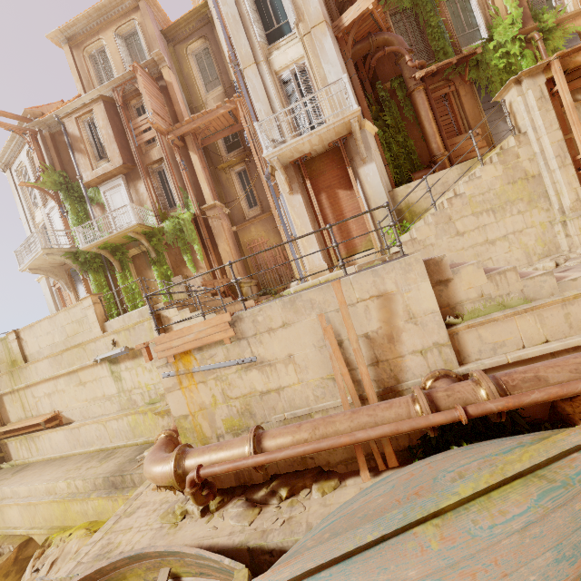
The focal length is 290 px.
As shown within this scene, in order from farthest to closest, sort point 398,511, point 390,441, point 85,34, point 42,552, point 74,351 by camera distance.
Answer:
point 85,34, point 74,351, point 42,552, point 390,441, point 398,511

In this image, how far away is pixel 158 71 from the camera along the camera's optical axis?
15.7 metres

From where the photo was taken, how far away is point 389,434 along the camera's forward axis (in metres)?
4.10

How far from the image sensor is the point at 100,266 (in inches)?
664

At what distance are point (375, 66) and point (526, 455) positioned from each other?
46.6 ft

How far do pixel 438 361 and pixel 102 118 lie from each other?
2016 centimetres

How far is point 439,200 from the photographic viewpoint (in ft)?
30.0

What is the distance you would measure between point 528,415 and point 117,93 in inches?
862

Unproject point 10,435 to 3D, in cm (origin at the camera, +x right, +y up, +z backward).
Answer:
(-1245, -644, -1291)

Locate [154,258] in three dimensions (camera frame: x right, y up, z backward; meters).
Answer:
(-7.46, 1.77, -15.97)

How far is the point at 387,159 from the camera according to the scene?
435 inches

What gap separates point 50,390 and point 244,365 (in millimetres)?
11777

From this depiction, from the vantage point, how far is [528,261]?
727 cm

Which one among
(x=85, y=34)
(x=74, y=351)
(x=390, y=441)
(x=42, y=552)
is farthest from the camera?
(x=85, y=34)

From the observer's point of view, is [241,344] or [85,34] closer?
[241,344]

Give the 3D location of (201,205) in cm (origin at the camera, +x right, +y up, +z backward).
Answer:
(-484, 464, -1588)

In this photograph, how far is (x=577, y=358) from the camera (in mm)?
4016

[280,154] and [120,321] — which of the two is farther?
[120,321]

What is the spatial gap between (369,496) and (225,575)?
229 cm

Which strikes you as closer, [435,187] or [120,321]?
[435,187]

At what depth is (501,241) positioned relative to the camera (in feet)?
24.1

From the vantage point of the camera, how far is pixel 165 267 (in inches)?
628

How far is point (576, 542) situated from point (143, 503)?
7453 mm
